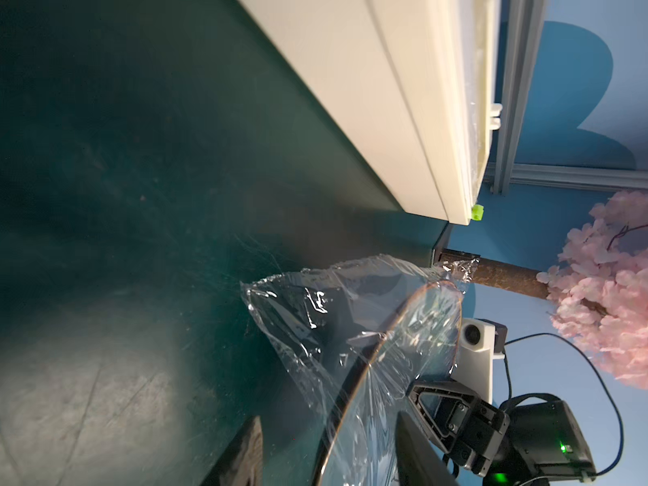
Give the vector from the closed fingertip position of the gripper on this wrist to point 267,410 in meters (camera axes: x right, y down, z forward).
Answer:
(-0.042, 0.058, 0.098)

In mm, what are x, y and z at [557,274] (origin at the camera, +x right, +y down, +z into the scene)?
(408, 52, 462)

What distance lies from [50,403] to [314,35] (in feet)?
0.501

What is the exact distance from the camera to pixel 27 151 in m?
0.075

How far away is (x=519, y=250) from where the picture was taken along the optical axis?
0.631m

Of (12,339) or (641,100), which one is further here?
(641,100)

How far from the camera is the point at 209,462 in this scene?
155mm

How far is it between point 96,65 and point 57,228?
4.6 cm

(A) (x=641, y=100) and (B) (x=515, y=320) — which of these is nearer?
(A) (x=641, y=100)

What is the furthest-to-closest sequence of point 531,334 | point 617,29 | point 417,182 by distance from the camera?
point 531,334 > point 617,29 > point 417,182

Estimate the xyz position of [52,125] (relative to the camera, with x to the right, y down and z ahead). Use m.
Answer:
(-0.075, -0.030, 0.078)

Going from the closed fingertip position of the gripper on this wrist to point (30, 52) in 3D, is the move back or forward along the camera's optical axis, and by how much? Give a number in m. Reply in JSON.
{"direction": "back", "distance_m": 0.021}

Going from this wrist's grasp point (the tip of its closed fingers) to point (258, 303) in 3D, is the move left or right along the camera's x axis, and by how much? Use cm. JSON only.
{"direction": "left", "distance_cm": 4.0}

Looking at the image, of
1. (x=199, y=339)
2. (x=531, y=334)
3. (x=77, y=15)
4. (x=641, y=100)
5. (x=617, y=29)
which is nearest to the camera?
(x=77, y=15)

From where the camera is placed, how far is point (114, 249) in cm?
9.6

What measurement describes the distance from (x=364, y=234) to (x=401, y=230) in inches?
4.17

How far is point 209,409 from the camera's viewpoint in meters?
0.147

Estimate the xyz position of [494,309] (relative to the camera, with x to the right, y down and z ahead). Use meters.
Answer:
(0.420, 0.154, 0.652)

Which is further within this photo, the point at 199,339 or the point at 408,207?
the point at 408,207

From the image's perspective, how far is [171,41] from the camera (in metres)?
0.097

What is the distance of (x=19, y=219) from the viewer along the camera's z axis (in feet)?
0.251

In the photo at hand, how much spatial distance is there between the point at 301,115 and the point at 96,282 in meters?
0.117

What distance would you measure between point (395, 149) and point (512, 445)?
330 millimetres

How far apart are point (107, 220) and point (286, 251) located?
9.1 cm

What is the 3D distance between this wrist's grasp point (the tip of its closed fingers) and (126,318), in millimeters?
82

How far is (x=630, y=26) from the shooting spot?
0.296 meters

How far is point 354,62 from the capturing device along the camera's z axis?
0.114 m
